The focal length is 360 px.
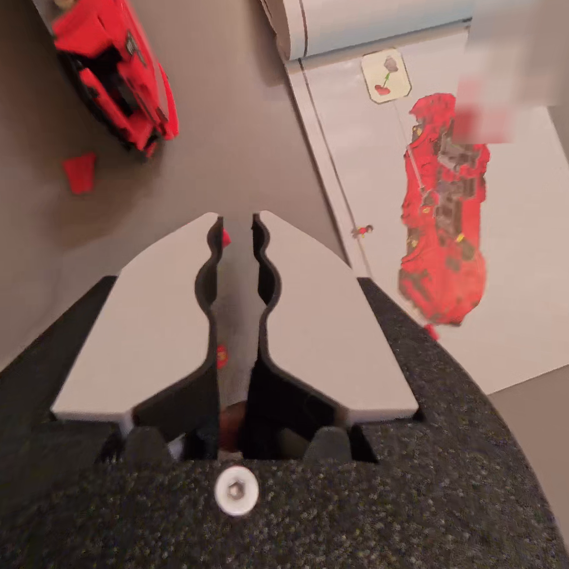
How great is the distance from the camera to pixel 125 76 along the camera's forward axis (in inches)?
3.86

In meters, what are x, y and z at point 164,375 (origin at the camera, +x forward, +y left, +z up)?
(0.070, 0.024, -0.017)

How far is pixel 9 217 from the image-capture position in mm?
148

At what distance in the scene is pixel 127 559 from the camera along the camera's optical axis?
46 mm

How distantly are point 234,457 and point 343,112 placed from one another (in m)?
0.171

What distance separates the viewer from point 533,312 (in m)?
0.197

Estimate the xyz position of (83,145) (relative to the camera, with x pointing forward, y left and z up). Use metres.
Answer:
(0.152, 0.094, 0.065)

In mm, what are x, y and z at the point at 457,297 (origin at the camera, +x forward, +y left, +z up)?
(190, -82, -4)

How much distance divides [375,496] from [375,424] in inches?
0.57

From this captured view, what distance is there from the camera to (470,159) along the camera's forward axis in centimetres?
18.8

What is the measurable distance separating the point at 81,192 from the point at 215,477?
147 millimetres

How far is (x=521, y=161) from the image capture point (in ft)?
0.634

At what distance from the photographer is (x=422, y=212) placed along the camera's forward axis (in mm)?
184

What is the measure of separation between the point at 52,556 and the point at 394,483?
45 millimetres

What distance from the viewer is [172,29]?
15.6 centimetres

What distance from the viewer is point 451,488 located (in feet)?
0.202

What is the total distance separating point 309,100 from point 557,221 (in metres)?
0.140
